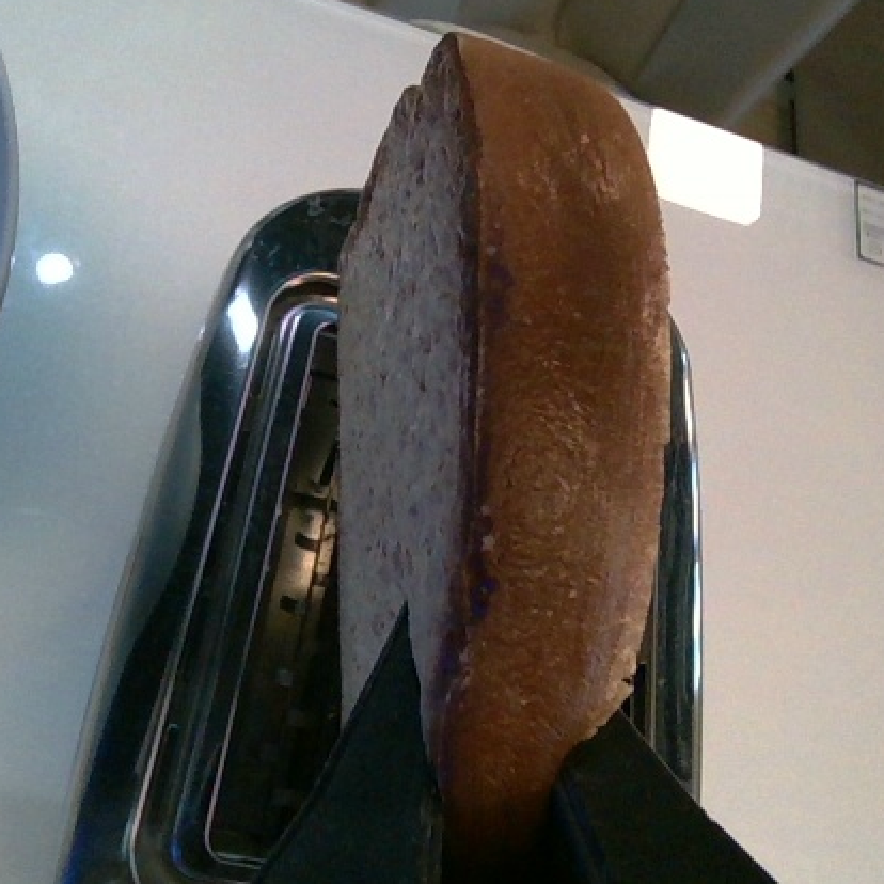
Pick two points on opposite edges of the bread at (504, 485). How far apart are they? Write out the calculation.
Real size: about 7.7 cm
Edge pixels: (504, 48), (504, 859)
Size in pixels = 859 - 48 = 811 px
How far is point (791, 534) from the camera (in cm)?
48.7
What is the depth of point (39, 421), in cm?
40.7
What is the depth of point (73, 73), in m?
0.50
